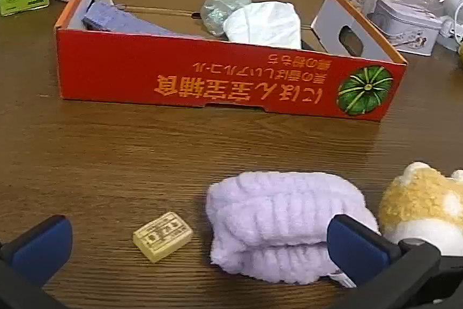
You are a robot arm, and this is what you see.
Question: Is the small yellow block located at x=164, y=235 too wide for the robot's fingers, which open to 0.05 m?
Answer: no

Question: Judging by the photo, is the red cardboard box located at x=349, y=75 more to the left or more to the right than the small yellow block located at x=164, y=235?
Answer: right

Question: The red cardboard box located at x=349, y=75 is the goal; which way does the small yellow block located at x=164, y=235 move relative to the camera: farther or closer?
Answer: farther

